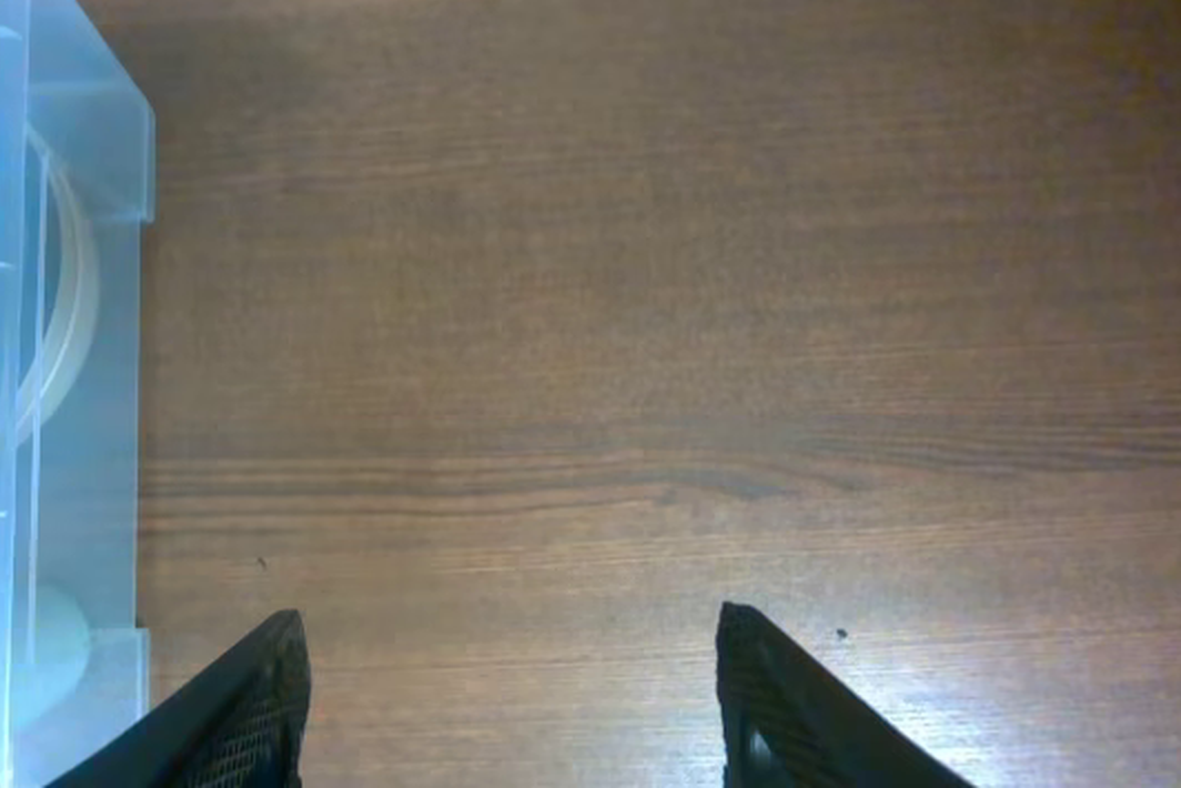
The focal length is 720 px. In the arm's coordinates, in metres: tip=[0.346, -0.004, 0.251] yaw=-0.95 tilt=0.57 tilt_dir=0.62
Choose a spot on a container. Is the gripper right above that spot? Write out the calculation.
Container: at (65, 112)
Going straight down, the gripper lands at: (497, 532)
Offset right in the image ~ -0.175 m
Offset up in the image ~ 0.170 m
Image right, in the arm's axes = (cos(yaw), sin(yaw)) = (cos(-0.95), sin(-0.95)) = (0.582, -0.813)
Image up, in the arm's axes = (-sin(yaw), cos(yaw)) = (0.813, 0.582)
Move = offset right * image right + offset up * image up = -0.175 * (0.582, -0.813) + 0.170 * (0.813, 0.582) = (0.036, 0.241) m
Target = tip + move = (0.346, -0.004) + (0.036, 0.241) = (0.382, 0.237) m
Distance to move = sqrt(0.036**2 + 0.241**2) = 0.244 m
Lined up (within 0.02 m)? 0.244 >= 0.02, so no
